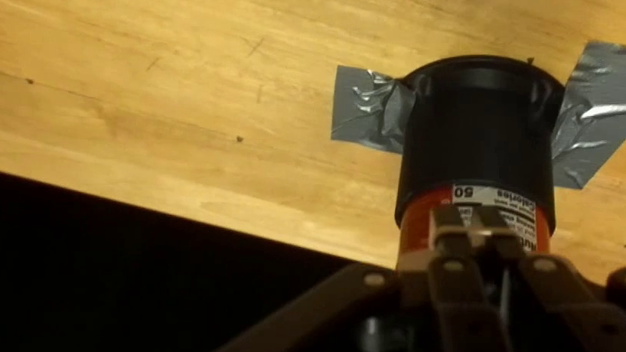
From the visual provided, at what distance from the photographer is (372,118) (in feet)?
1.110

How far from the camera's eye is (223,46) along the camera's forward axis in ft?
1.013

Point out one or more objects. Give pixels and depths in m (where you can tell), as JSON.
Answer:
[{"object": "rubber band", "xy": [480, 231]}, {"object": "black holder", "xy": [480, 136], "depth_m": 0.271}]

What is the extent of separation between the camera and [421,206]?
0.268 metres

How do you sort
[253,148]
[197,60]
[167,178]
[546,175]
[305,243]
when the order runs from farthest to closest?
[305,243] → [167,178] → [253,148] → [197,60] → [546,175]

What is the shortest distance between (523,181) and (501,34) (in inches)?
2.84

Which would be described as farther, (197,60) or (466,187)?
(197,60)

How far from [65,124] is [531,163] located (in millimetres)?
322

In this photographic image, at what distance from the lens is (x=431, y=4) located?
255 millimetres

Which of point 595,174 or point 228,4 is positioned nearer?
point 228,4

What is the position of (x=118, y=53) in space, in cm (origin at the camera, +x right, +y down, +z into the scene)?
(-11.1, -7.0, 33.2)

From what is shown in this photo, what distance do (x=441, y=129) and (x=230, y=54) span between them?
12.2 centimetres

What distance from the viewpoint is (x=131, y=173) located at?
0.470m

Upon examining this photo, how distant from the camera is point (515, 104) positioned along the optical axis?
0.281 metres

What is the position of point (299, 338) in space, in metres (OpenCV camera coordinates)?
(-0.002, 0.029, 0.101)

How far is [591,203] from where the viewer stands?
37.6 centimetres

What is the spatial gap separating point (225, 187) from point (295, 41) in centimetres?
19.5

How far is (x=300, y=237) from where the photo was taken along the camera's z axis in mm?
529
